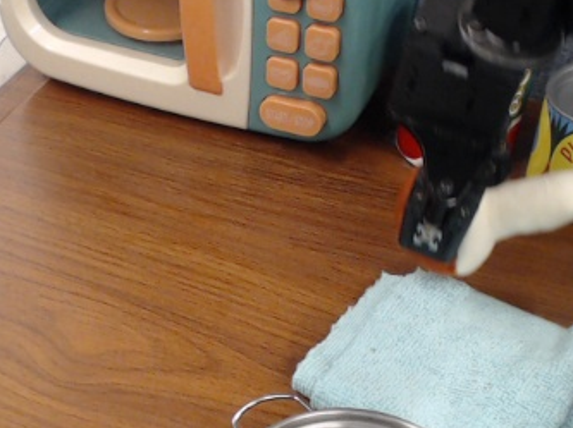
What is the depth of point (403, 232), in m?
0.461
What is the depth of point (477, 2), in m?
0.390
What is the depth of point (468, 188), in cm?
43.1
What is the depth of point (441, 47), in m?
0.400
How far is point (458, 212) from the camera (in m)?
0.436
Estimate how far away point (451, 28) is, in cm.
39.7
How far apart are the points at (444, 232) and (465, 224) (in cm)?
2.1
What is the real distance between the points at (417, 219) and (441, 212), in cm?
4.3
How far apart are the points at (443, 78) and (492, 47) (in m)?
0.025
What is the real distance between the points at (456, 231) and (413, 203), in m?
0.022
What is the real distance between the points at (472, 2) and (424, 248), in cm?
11.1
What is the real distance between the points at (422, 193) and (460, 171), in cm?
2.4
